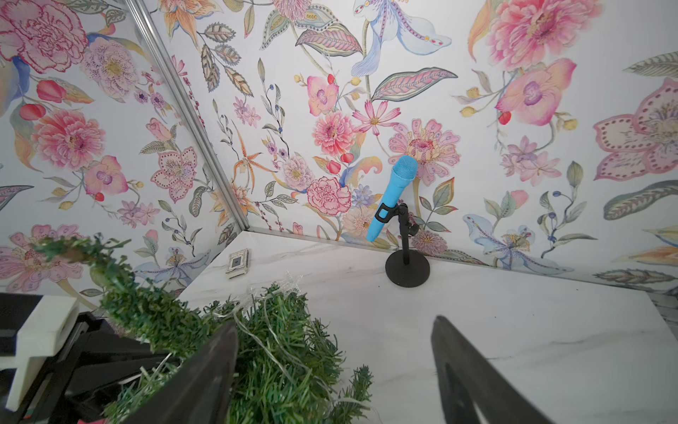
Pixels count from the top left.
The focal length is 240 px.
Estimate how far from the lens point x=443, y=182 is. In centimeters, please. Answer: Maybe 54.1 cm.
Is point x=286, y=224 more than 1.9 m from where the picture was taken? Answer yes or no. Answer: No
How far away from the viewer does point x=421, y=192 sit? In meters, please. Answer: It's about 0.575 m away.
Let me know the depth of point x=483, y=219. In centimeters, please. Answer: The depth is 54.5 cm.
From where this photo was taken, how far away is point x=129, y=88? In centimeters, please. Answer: Close to 65.5 cm.
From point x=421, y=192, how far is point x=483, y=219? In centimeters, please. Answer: The distance is about 14.9 cm.
